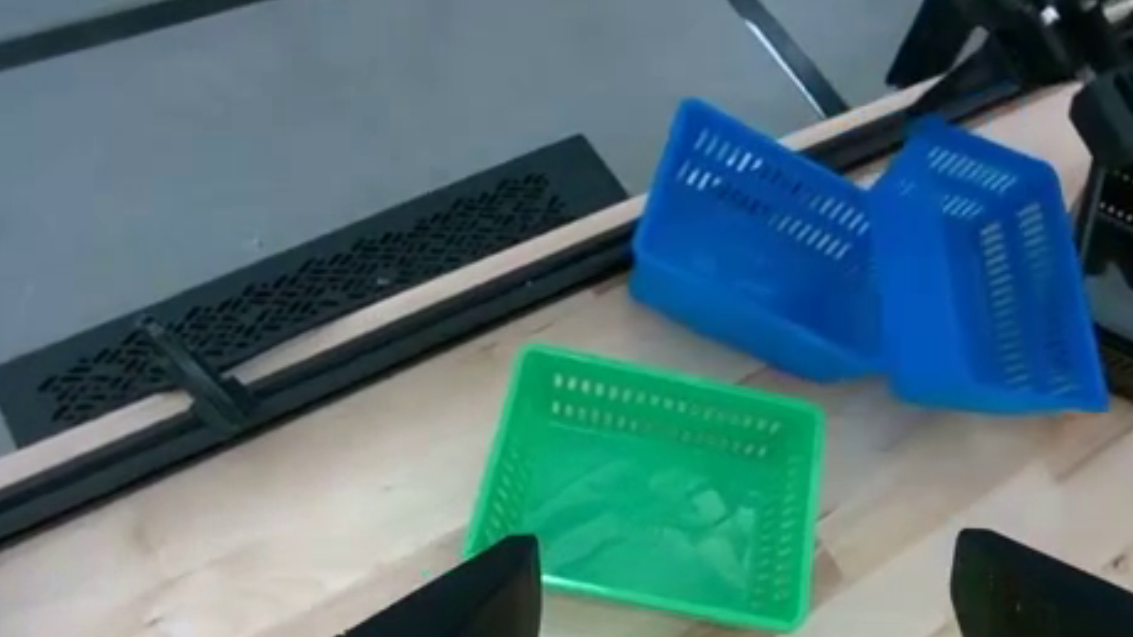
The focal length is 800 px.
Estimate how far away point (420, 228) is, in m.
0.772
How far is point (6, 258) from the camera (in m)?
1.343
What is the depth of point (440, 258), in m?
0.759
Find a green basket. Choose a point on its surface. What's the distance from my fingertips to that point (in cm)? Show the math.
Where the fingertips would meet: pixel (748, 570), depth: about 11.0 cm
Green basket: pixel (655, 482), depth: about 43.6 cm
Ahead = object depth - fingertip depth = 43.6 - 11.0 = 32.6 cm
Right of the fingertips: about -2.1 cm
Down from the fingertips: about 0.9 cm
Straight-line distance = sqrt(ahead^2 + right^2 + down^2) = sqrt(32.6^2 + (-2.1)^2 + 0.9^2) = 32.7 cm
